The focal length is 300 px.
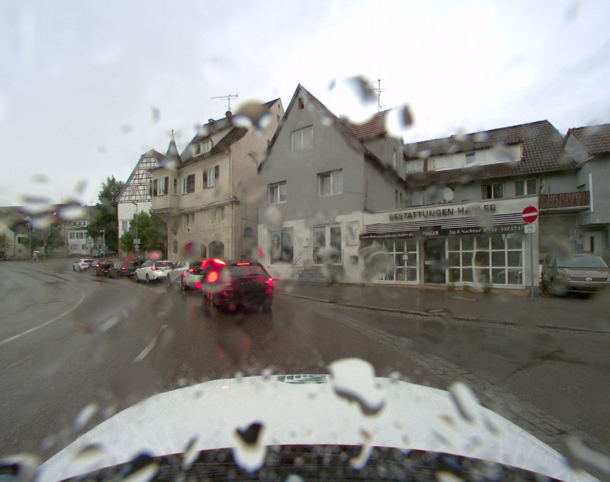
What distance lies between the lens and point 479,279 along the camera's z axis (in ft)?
41.9

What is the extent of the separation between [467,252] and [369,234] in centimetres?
449

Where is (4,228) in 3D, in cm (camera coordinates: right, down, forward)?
(-6391, -257, 6332)

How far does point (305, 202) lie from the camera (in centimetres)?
1813

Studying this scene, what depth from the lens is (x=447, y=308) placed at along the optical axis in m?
8.53

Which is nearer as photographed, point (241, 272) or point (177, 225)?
point (241, 272)

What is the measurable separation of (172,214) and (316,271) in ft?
52.1

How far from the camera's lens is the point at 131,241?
37.7 meters

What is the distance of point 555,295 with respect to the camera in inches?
475

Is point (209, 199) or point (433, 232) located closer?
point (433, 232)

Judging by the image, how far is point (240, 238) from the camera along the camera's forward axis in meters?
22.4

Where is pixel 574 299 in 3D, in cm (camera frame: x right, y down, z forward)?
(952, 205, 1094)

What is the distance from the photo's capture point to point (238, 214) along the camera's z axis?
22358 mm

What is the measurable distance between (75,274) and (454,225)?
34.3 m

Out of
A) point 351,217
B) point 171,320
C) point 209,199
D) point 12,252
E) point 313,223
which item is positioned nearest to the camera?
point 171,320

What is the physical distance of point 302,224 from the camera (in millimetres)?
18219

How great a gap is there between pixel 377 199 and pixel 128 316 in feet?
45.7

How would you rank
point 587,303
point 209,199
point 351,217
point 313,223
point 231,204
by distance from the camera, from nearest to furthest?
point 587,303
point 351,217
point 313,223
point 231,204
point 209,199

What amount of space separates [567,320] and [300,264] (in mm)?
12590

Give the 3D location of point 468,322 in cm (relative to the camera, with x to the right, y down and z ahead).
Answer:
(384, 191, 719)

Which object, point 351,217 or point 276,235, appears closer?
point 351,217

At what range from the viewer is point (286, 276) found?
18.7m

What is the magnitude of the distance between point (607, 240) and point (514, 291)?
1296 centimetres
